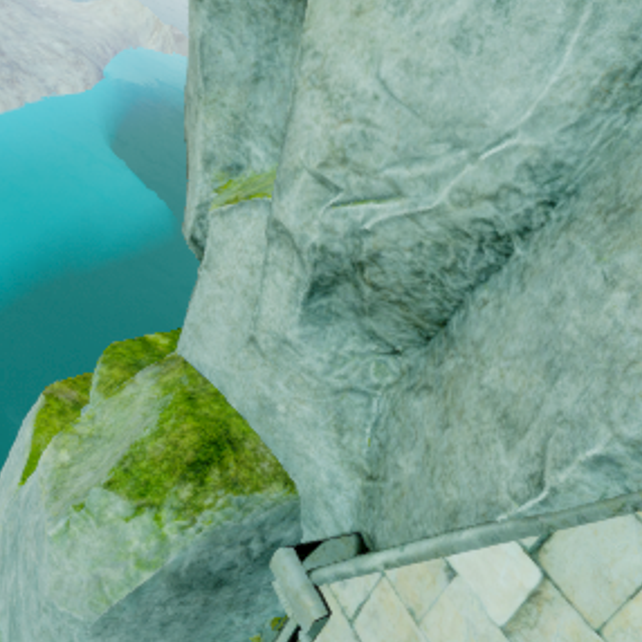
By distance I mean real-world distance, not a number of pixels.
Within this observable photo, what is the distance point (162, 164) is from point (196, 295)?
64.5m

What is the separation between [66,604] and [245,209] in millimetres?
2908

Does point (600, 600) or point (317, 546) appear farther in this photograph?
point (317, 546)

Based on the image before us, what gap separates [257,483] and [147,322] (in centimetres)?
4152

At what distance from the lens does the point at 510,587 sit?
10.3 ft

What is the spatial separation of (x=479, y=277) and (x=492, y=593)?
1.40 metres

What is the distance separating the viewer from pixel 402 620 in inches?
143

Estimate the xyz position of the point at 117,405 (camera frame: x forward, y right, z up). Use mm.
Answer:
(5633, -1655, -670)

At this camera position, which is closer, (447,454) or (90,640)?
(447,454)

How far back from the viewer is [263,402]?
5.00 m

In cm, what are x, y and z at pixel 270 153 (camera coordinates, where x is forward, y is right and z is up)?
(507, -39, 120)

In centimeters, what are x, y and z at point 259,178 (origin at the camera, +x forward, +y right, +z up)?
(509, -47, 103)

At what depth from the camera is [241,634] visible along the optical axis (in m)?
5.69

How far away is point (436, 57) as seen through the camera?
317cm

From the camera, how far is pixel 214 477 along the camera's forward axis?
486 cm

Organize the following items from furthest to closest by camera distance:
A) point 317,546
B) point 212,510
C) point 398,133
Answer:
1. point 212,510
2. point 317,546
3. point 398,133

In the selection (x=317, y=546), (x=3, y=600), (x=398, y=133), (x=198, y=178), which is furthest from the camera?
(x=3, y=600)

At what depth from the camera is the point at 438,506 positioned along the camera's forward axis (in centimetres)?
363

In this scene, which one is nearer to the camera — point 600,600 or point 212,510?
point 600,600

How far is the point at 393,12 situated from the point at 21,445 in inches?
246

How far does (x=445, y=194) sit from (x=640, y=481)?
1.44 metres

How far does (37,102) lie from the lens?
46235 mm

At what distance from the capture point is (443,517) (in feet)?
11.7
